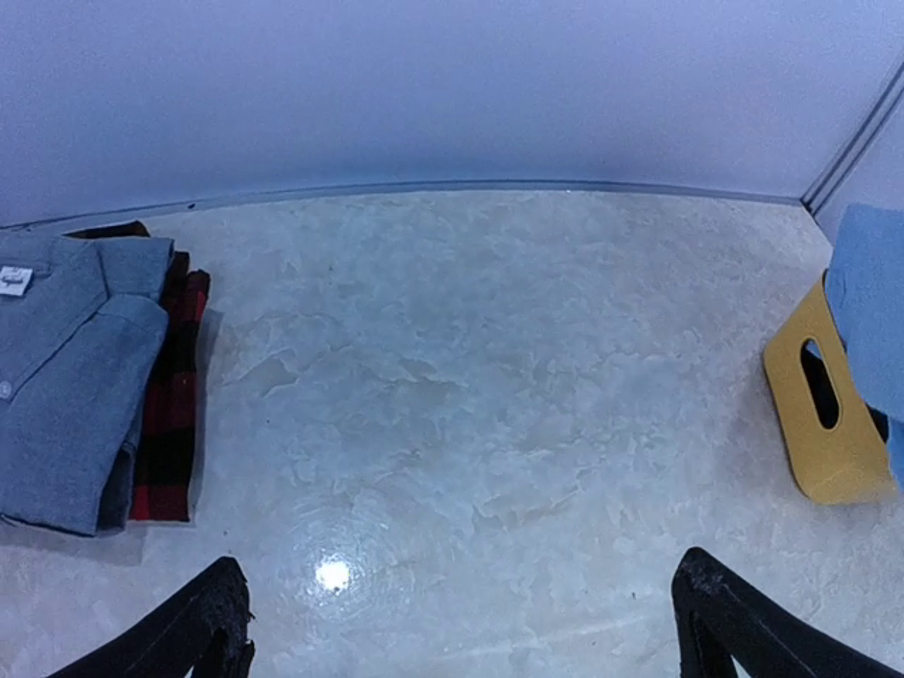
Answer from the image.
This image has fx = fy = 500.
How much do the fingers need to go left or right to get in line with the cloth near (x=82, y=335)?
=> 24.8 centimetres to the left.
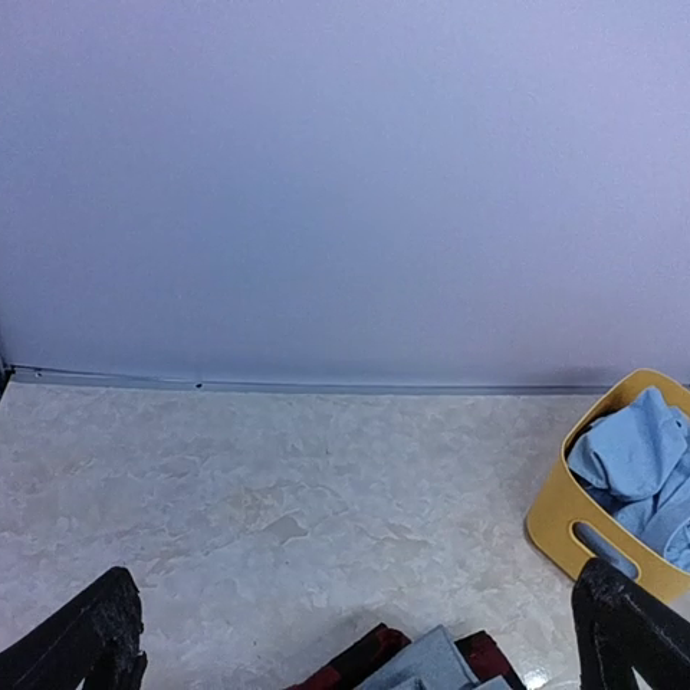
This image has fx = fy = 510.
How much do the fingers need to go left or right to get in line with the yellow basket near (x=564, y=503)?
=> 20.2 centimetres to the right.
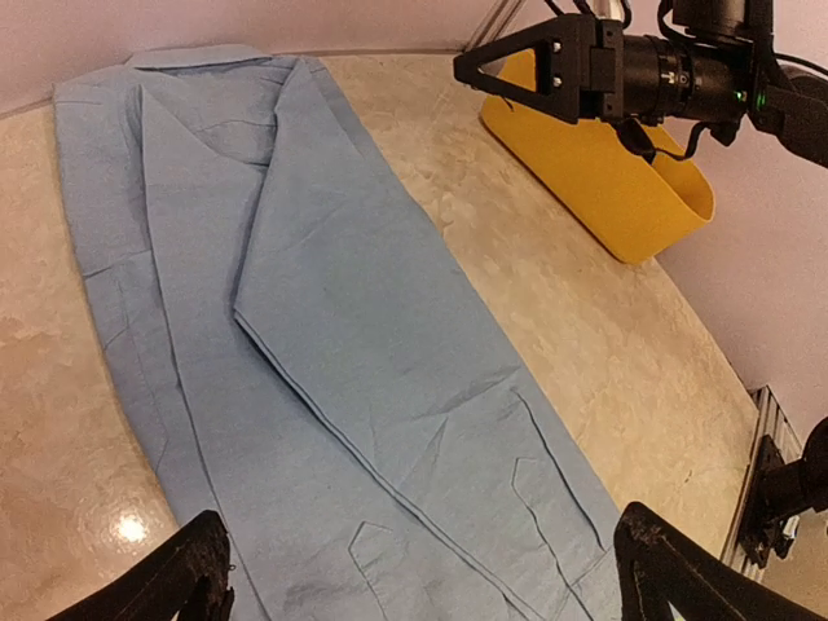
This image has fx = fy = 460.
How much do the fingers need to go left or right to get in line with the cloth near (x=324, y=388)?
=> 5.6 centimetres to the left.
